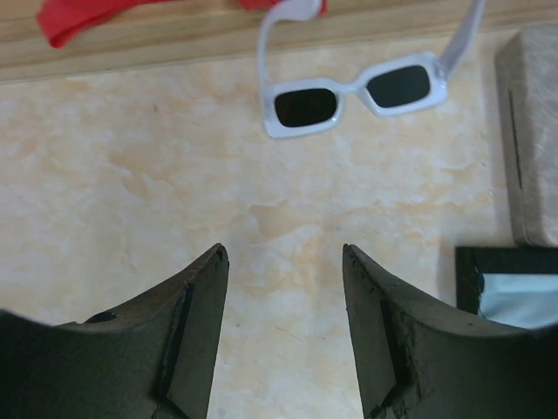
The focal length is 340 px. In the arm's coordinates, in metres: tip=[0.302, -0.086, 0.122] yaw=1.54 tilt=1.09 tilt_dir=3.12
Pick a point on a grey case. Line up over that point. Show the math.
Grey case: pixel (527, 61)
Spot straight below the gripper: (291, 267)
Gap right in the image ~ 0.170 m
Gap up in the image ~ 0.140 m
Image right, in the arm's axes = (cos(yaw), sin(yaw)) = (cos(1.54), sin(1.54)) = (0.031, 1.000)
Image up, in the arm's axes = (-sin(yaw), cos(yaw)) = (-1.000, 0.031)
Move = gap right * image right + gap up * image up = 0.170 * (0.031, 1.000) + 0.140 * (-1.000, 0.031) = (-0.135, 0.174) m
New position = tip + move = (0.302, -0.086) + (-0.135, 0.174) = (0.167, 0.088) m
Length of the move = sqrt((-0.135)**2 + 0.174**2) = 0.220 m
Lined up before the move (within 0.02 m)? 0.220 >= 0.02, so no
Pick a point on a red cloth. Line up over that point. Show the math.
Red cloth: pixel (61, 17)
Spot straight below the gripper: (291, 267)
Gap right in the image ~ -0.151 m
Gap up in the image ~ 0.161 m
Image right, in the arm's axes = (cos(yaw), sin(yaw)) = (cos(1.54), sin(1.54)) = (0.031, 1.000)
Image up, in the arm's axes = (-sin(yaw), cos(yaw)) = (-1.000, 0.031)
Move = gap right * image right + gap up * image up = -0.151 * (0.031, 1.000) + 0.161 * (-1.000, 0.031) = (-0.166, -0.146) m
New position = tip + move = (0.302, -0.086) + (-0.166, -0.146) = (0.136, -0.232) m
Length of the move = sqrt((-0.166)**2 + (-0.146)**2) = 0.221 m
Lined up before the move (within 0.02 m)? 0.221 >= 0.02, so no
